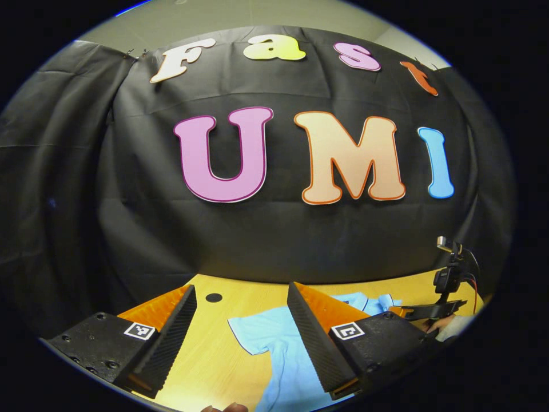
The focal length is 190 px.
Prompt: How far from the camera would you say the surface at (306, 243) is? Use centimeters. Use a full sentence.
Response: The distance between the lens and the surface at (306, 243) is 50.5 cm.

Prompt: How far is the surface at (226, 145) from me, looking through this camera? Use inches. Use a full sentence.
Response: The surface at (226, 145) sits 18.7 in from the camera.

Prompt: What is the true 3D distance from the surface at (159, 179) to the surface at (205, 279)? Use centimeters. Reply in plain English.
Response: Straight-line distance, the surface at (159, 179) to the surface at (205, 279): 41.7 cm.

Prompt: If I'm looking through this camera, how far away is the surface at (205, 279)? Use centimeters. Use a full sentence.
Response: The camera sees the surface at (205, 279) at a depth of 55.7 cm.

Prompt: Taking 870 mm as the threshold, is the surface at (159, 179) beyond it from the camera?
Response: No.

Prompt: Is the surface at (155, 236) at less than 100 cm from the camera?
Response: Yes.

